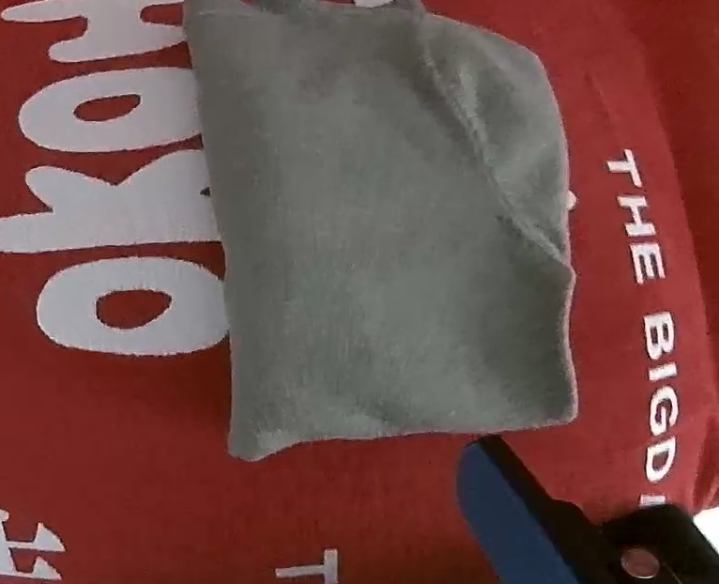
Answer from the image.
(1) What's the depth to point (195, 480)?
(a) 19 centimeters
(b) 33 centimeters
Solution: b
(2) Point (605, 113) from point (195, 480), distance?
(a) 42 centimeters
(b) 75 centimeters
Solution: a
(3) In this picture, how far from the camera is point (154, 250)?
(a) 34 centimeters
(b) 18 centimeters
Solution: a
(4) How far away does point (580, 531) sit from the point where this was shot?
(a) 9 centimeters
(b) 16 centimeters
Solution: a
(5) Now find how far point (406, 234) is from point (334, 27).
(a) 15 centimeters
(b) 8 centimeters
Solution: a
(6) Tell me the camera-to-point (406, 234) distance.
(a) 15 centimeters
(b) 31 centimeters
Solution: b
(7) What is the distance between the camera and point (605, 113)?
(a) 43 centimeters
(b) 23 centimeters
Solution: a
